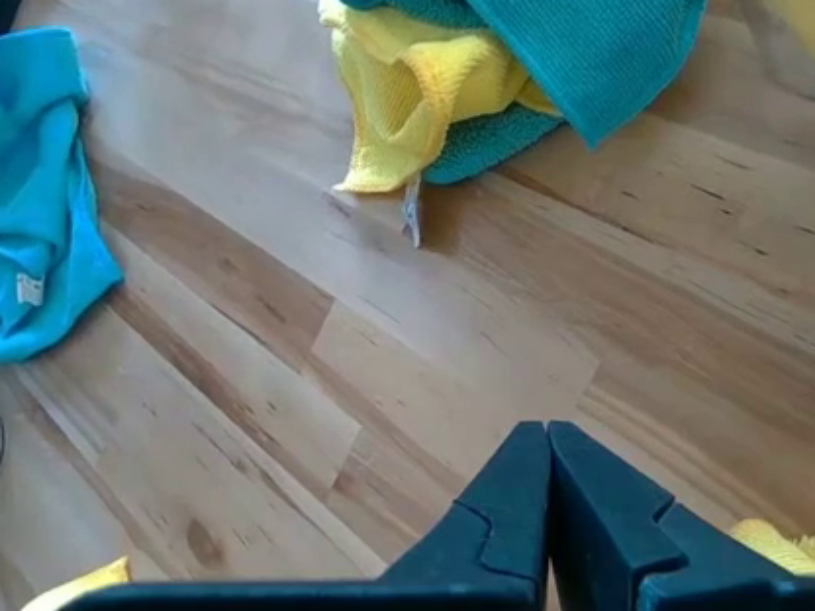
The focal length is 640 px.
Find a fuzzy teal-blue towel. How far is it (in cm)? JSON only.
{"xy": [600, 38], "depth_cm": 22.5}
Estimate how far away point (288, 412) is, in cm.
32.4
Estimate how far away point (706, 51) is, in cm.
24.8
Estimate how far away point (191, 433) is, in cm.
35.6
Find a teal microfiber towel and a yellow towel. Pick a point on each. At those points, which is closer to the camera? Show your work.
Teal microfiber towel: at (42, 271), depth ≈ 42.2 cm
Yellow towel: at (430, 75), depth ≈ 23.0 cm
Compare the depths: 23.0 < 42.2
Closer: yellow towel
